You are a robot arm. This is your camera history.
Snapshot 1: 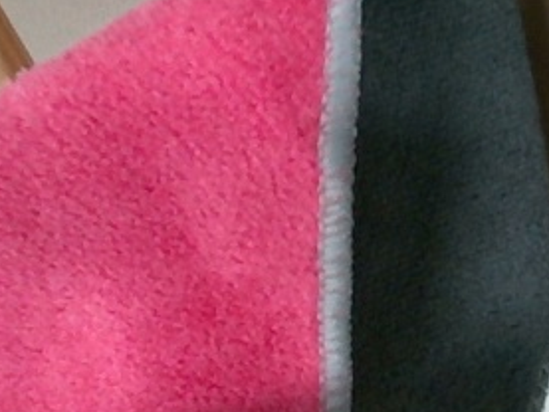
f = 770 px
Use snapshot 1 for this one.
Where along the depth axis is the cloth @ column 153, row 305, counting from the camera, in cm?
14.5
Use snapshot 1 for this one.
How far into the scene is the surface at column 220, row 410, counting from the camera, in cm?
14.6
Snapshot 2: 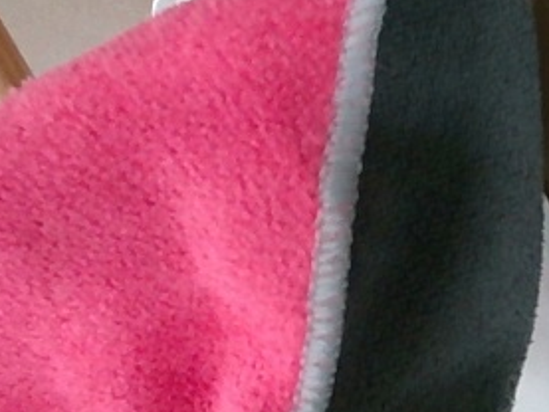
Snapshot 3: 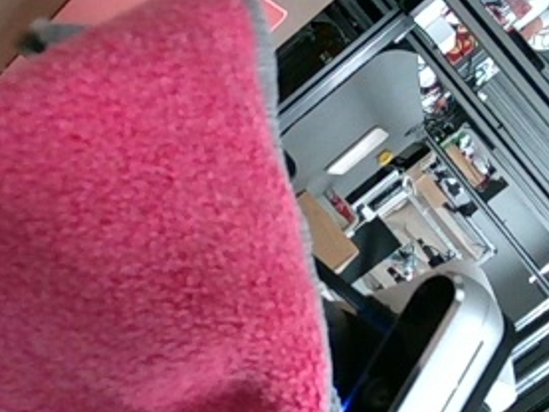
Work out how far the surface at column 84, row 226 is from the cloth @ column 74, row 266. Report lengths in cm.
0.8
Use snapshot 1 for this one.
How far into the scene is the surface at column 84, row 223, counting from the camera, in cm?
14.2
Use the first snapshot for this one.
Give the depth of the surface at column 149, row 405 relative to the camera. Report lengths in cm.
14.8
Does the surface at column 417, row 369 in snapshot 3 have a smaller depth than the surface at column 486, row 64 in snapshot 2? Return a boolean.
False
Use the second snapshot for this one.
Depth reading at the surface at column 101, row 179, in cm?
13.7
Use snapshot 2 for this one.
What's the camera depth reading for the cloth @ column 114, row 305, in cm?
14.0
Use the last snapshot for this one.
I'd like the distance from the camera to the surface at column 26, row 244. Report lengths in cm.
14.6
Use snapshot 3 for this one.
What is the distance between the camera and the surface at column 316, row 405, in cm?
14.8
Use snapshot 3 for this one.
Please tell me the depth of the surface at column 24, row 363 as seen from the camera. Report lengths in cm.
15.3
